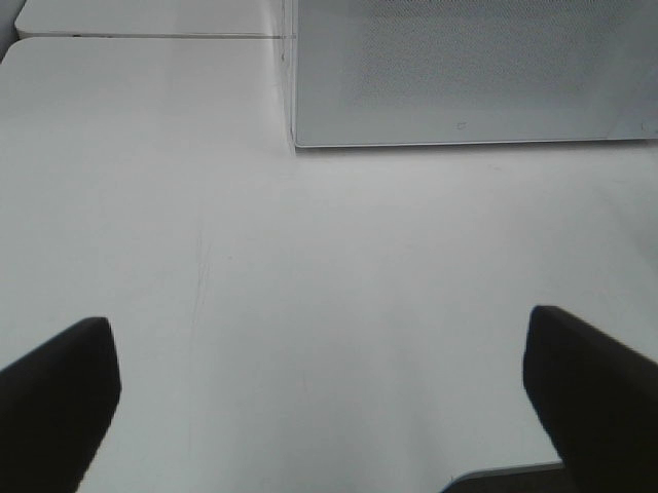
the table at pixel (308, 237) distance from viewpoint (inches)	19.1
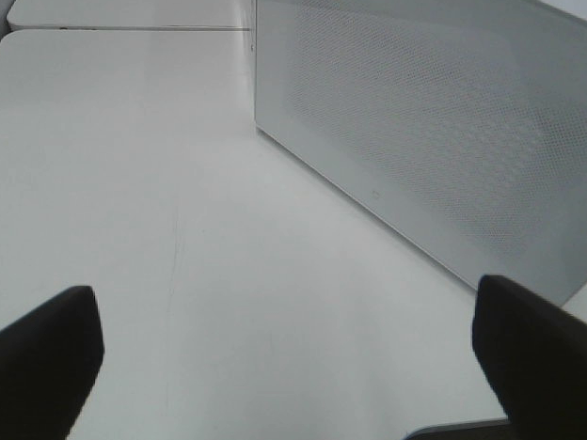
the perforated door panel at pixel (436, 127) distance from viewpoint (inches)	14.3
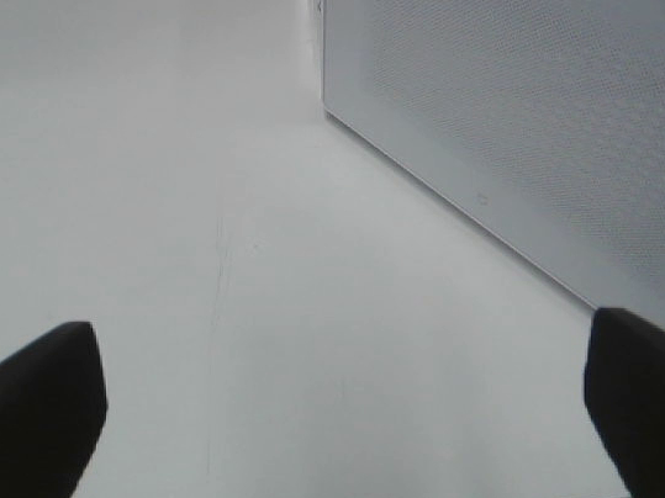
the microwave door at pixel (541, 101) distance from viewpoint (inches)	13.9
